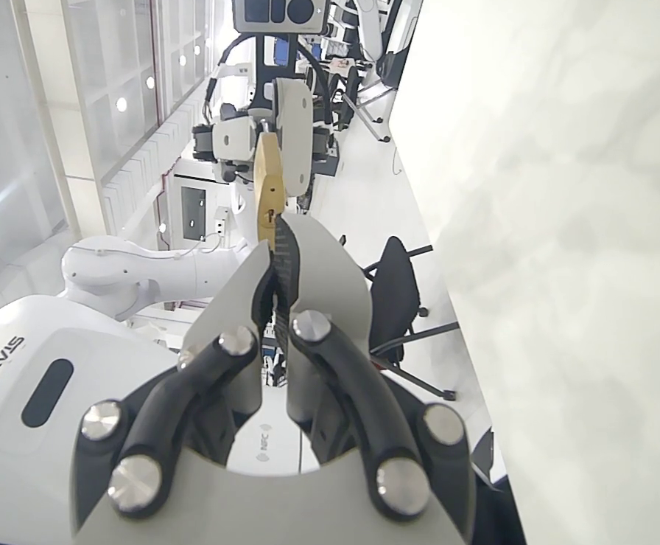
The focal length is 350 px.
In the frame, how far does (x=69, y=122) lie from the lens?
10.442ft

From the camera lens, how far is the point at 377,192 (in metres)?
3.032

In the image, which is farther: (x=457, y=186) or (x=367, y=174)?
(x=367, y=174)

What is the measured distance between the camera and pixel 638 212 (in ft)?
0.815

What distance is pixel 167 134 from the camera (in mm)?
5043

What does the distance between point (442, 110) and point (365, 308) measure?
21.97 inches

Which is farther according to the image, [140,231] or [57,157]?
[140,231]

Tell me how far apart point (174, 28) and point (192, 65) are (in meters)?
0.679

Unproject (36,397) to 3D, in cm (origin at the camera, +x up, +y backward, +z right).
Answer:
(-12.2, -30.0, -27.8)

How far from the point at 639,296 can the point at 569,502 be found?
15.6 cm

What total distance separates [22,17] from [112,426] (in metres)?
4.312

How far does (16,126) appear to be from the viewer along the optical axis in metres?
2.811

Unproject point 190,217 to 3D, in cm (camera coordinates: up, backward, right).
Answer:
(84.6, -527.7, -216.5)

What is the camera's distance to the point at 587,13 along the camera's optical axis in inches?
11.58

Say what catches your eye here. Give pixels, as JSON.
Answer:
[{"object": "key", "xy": [269, 225]}]

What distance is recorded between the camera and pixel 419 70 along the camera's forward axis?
0.682 m

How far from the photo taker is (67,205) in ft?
11.890
